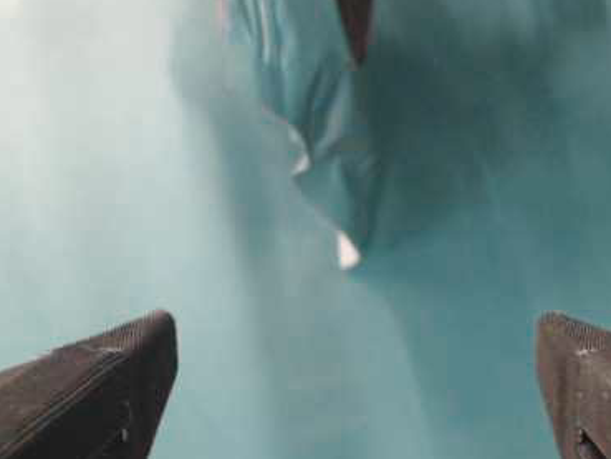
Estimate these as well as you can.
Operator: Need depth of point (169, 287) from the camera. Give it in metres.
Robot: It's 0.386 metres away.
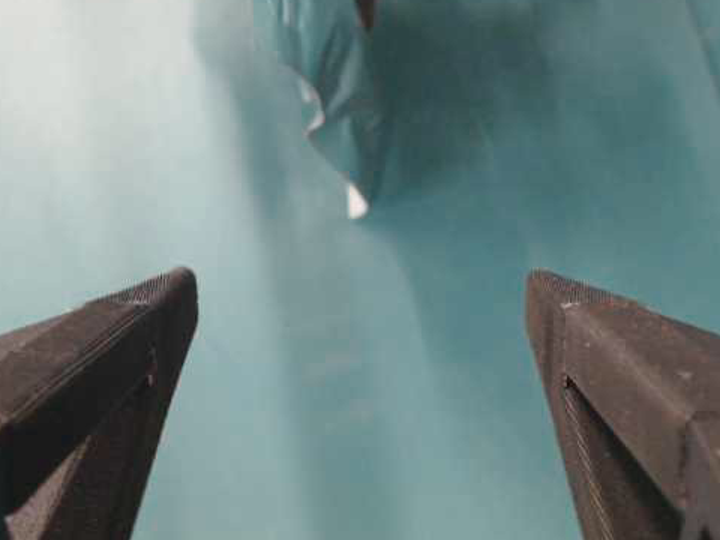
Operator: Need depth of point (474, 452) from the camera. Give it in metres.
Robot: It's 0.351 metres away.
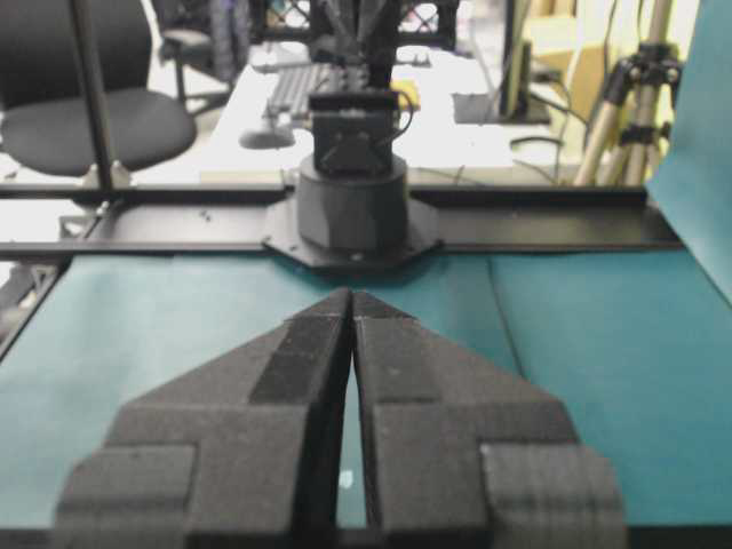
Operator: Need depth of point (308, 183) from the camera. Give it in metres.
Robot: It's 0.676 metres away.
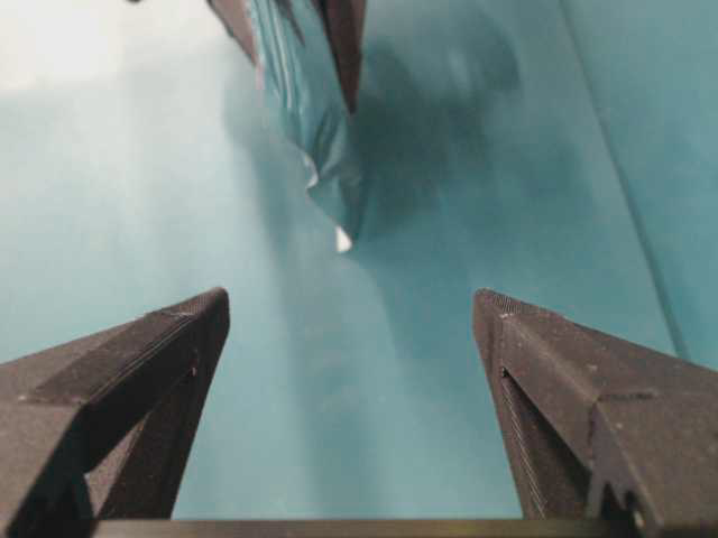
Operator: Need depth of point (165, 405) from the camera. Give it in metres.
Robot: It's 0.130 metres away.
